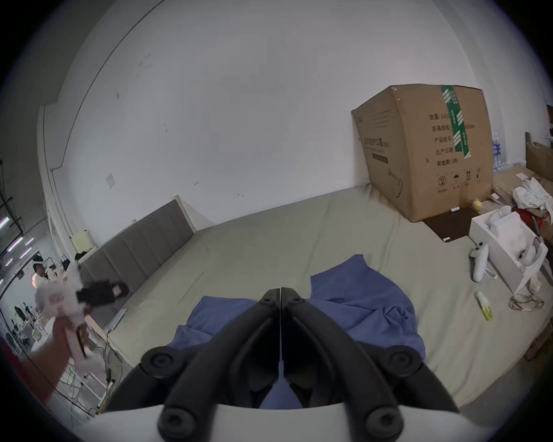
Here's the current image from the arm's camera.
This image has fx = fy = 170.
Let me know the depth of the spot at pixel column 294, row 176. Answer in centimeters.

114.8

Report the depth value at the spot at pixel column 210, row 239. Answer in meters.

1.139

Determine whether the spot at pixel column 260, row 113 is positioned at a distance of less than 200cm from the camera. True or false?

True

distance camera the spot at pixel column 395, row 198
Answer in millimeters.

649

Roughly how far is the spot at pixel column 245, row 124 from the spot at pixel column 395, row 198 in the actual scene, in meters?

1.011

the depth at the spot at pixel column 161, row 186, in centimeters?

137.9

